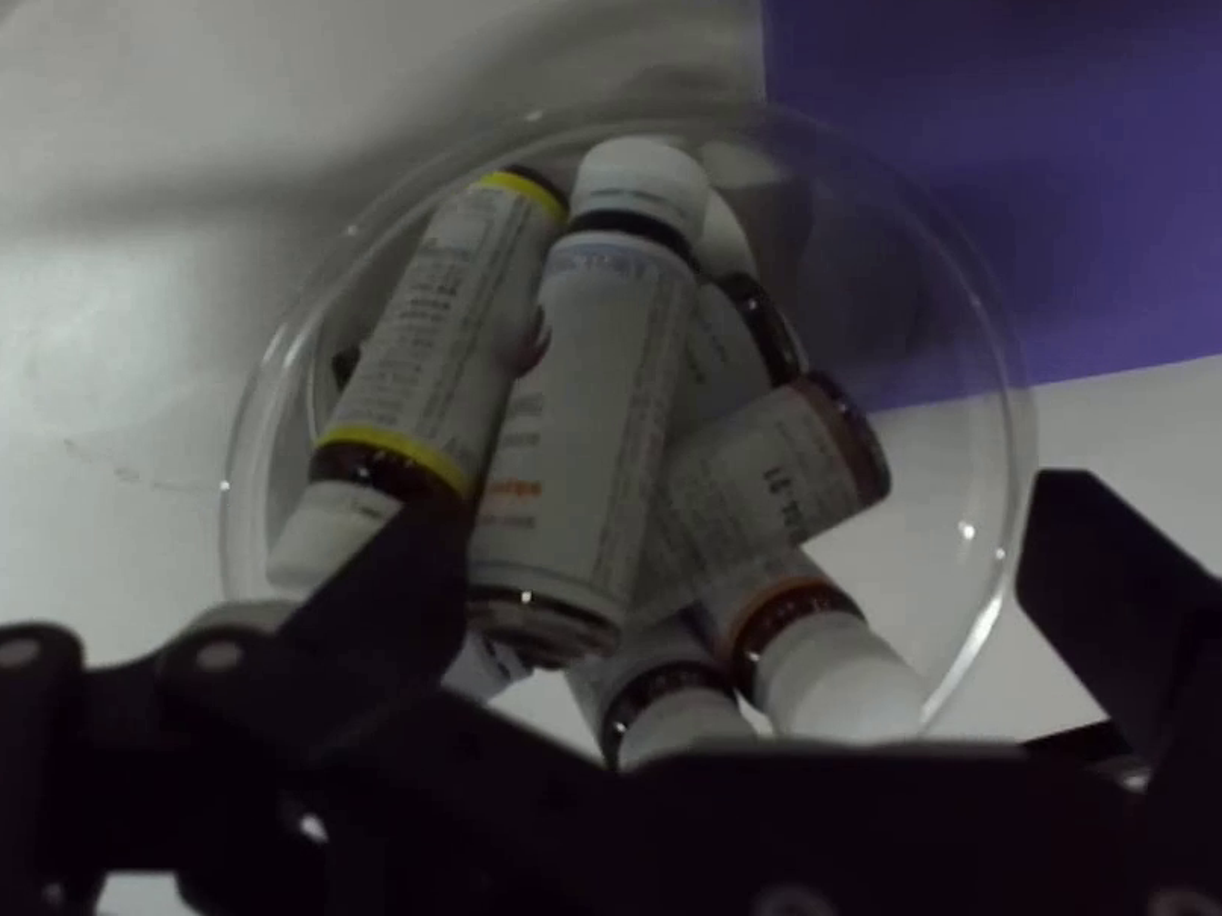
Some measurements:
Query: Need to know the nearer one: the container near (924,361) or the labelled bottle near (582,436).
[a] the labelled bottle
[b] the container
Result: [a] the labelled bottle
